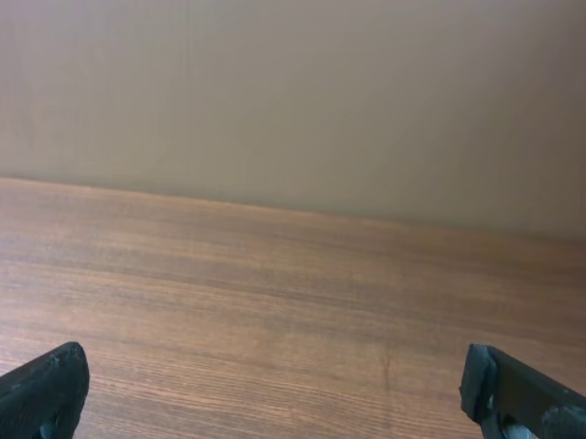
| the surface at (120, 357) distance from lens | 33 centimeters |
| closer one (the surface at (562, 374), the surface at (6, 62)) | the surface at (562, 374) |
| the surface at (361, 409) camera distance | 31 centimeters |
| closer one (the surface at (372, 253), the surface at (173, 138)) | the surface at (372, 253) |
| the surface at (25, 157) distance from lens | 66 centimeters |
